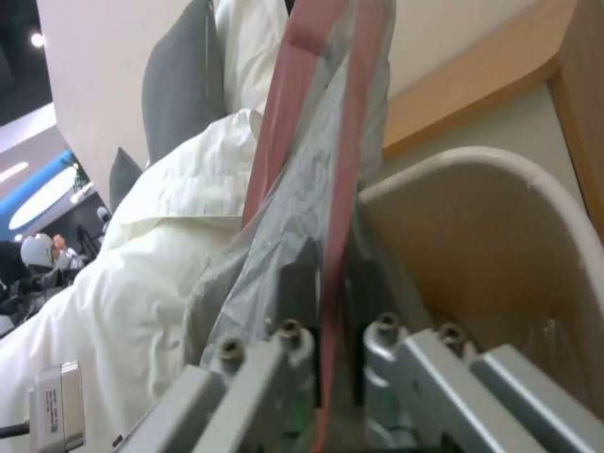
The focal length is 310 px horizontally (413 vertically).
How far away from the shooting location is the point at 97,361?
406mm

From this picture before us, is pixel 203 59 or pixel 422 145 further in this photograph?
pixel 203 59

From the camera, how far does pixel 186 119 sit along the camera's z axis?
27.22 inches

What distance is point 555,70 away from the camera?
1.001 feet

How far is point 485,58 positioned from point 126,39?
1374 millimetres

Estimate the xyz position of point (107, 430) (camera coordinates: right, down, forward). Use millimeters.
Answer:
(-249, 193, 387)

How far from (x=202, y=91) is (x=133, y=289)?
40.7 cm

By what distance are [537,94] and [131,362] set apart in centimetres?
55.5

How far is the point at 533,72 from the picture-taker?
30.7 cm

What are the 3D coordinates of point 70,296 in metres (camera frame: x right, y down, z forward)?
(-0.335, 0.072, 0.436)

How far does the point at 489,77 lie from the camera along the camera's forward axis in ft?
1.26

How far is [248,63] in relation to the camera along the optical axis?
748mm

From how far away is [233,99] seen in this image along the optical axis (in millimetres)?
768

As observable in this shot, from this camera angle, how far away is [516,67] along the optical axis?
34.6cm

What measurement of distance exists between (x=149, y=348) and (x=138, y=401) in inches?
2.10

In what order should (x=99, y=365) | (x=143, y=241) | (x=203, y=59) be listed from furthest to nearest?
(x=203, y=59), (x=143, y=241), (x=99, y=365)

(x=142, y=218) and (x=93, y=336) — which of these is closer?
(x=93, y=336)
